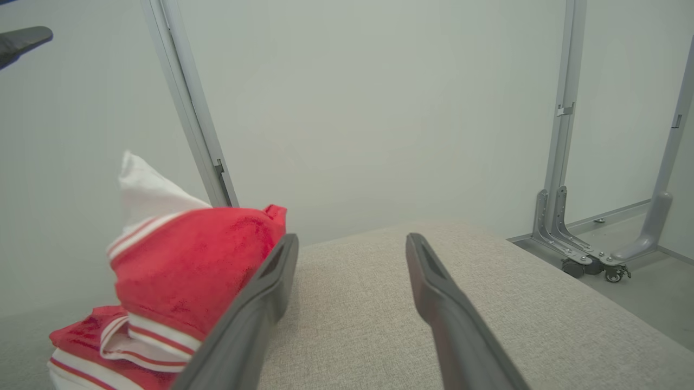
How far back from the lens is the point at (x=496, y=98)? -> In camera coordinates, the point at (x=496, y=98) has a depth of 72.5 cm.
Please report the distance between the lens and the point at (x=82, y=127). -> The point at (x=82, y=127) sits 58.9 cm from the camera.
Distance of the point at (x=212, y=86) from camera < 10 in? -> No
